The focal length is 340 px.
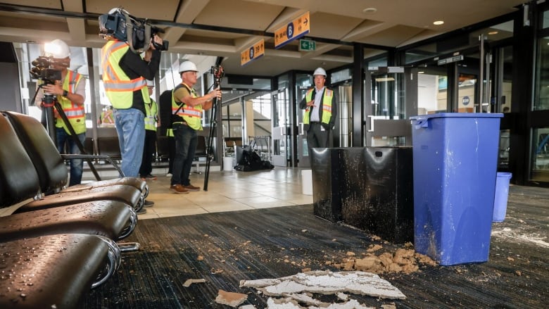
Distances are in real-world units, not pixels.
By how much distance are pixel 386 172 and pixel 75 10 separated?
4.84 m

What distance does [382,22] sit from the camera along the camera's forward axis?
5395mm

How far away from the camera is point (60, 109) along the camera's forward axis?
106 inches

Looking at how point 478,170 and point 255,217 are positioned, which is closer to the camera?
point 478,170

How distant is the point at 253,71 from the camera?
8.76m

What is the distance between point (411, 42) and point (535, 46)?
2232mm

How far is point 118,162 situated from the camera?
7.10 m

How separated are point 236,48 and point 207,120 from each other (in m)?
2.15

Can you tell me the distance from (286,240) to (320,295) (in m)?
0.79

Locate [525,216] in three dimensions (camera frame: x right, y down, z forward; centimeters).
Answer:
(196, 48, 265)

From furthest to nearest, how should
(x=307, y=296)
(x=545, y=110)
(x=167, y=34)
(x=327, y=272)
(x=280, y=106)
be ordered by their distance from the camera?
(x=280, y=106)
(x=167, y=34)
(x=545, y=110)
(x=327, y=272)
(x=307, y=296)

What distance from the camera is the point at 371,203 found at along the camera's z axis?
2.14 meters

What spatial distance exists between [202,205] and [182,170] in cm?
98

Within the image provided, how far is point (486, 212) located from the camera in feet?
5.32

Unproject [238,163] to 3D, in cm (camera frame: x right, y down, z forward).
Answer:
(-84, 22, 804)

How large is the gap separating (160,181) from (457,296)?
5.06 m

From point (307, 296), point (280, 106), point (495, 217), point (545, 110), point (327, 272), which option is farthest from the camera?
point (280, 106)

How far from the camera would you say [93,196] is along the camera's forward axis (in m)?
1.28

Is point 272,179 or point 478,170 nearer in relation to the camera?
point 478,170

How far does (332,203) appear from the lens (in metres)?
2.51

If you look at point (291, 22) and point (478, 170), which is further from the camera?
point (291, 22)

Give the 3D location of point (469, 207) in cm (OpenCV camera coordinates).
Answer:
(91, 25, 159)

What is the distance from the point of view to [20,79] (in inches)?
257
